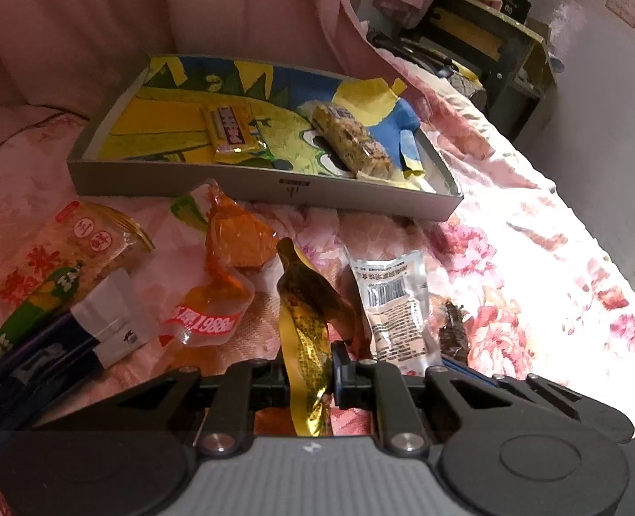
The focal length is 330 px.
Q1. Compare the depth of the point at x=91, y=134 and the point at x=118, y=128; which is closer to the camera?
A1. point at x=91, y=134

Q2. Could you estimate how far the point at x=157, y=493 is from the camera? (Unit: inches) Number only.
A2. 1.5

Q3. what's the real distance the point at x=321, y=383 to the point at x=275, y=214
(Unit: inches) Number only.
A3. 6.7

